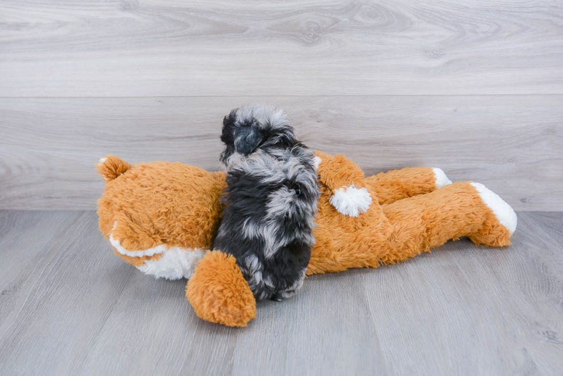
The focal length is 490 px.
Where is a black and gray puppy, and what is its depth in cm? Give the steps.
Location: (266, 200)
Endpoints: (259, 104), (275, 298)
Apparent size = sqrt((275 - 259)**2 + (298 - 104)**2) = 195 px
Actual size ~ 24.6 cm
Depth = focal length * actual size / apparent size = 490 * 24.6 / 195 = 61.8 cm
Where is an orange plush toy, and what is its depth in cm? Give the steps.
Location: (344, 220)
Endpoints: (100, 229), (513, 214)
Apparent size = sqrt((513 - 100)**2 + (229 - 214)**2) = 413 px
Actual size ~ 56.8 cm
Depth = focal length * actual size / apparent size = 490 * 56.8 / 413 = 67.4 cm
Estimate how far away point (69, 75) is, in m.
0.80
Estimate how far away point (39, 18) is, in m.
0.78
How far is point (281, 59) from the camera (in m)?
0.78
